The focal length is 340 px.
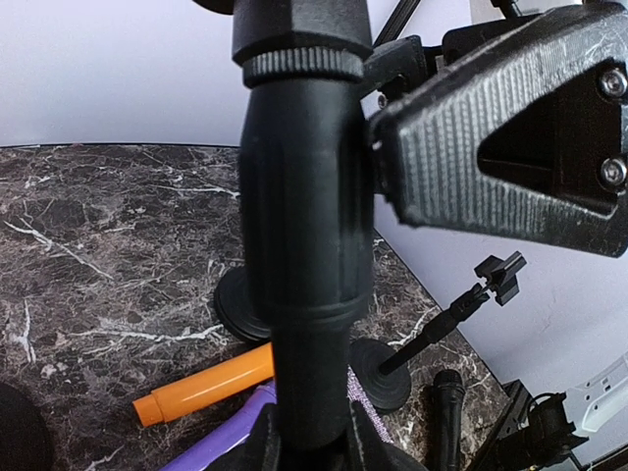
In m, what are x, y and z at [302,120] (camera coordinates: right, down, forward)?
(0.000, -0.017, 0.047)

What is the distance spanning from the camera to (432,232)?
0.67 metres

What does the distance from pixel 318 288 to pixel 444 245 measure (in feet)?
2.19

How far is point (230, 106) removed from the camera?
62.4 cm

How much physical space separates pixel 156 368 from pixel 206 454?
0.341 ft

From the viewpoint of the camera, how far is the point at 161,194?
0.47 meters

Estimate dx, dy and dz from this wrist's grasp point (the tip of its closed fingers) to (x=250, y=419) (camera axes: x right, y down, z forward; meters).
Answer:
(-0.052, 0.109, 0.176)

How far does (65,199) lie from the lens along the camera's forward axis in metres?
0.37

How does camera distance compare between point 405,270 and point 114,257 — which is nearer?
point 114,257

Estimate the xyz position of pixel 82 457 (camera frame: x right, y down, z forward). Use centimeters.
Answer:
(-18.7, 18.5, 19.7)

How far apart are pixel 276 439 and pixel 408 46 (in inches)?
5.19

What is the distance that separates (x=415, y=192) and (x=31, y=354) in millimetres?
351

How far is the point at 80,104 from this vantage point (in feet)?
1.44

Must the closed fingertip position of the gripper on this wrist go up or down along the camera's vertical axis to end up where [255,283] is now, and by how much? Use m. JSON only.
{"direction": "up", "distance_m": 0.046}

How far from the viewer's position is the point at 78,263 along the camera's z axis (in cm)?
32.6

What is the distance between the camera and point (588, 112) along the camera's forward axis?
0.06 metres

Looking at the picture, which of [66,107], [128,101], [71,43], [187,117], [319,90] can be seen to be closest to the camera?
[319,90]

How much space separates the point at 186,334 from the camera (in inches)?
13.34

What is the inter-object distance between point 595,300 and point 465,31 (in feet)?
1.98

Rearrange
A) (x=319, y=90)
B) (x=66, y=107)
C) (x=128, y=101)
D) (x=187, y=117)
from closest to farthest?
(x=319, y=90) < (x=66, y=107) < (x=128, y=101) < (x=187, y=117)

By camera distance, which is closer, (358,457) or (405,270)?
(358,457)

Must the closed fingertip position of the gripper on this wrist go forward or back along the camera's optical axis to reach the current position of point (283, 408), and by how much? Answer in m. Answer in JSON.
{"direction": "back", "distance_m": 0.026}

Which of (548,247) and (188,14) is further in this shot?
(548,247)

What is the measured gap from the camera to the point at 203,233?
1.508 feet

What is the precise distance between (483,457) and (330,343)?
1.647 ft

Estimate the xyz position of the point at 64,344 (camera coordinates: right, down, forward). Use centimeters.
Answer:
(-23.4, 10.5, 25.7)

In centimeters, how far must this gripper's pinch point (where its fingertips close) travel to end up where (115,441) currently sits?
24.6
